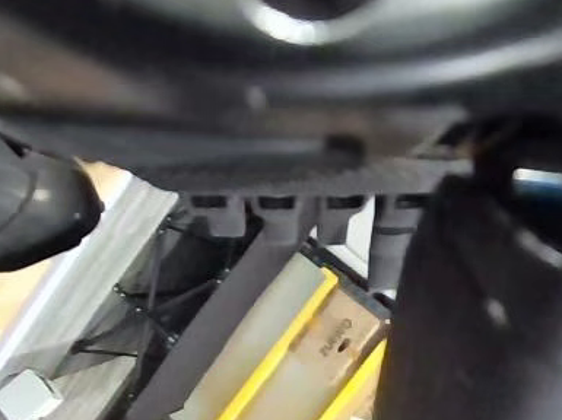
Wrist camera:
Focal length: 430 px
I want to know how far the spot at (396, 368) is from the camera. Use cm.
Approximately 6.2cm.

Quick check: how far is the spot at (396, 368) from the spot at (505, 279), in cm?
Approximately 2.5cm.

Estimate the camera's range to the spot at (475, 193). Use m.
Approximately 0.051m.

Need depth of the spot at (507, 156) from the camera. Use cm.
Approximately 5.1cm.

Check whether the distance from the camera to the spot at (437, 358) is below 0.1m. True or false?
True.

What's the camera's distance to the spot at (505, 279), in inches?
Approximately 1.8in.

